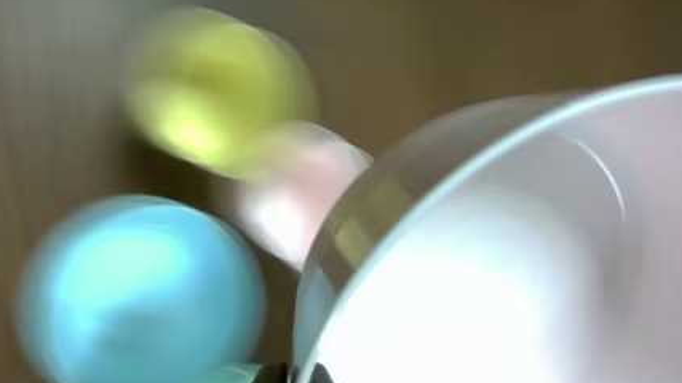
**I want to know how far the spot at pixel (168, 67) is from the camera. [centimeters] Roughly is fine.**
Close to 31 centimeters.

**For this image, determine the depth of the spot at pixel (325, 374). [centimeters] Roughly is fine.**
Estimated at 9 centimeters.

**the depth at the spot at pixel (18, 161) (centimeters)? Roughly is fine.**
I'd say 28 centimeters.

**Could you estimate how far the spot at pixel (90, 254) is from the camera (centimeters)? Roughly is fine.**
Approximately 30 centimeters.

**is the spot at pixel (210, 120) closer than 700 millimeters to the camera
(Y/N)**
Y

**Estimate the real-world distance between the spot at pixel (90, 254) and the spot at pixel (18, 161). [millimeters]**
67 millimeters or so.

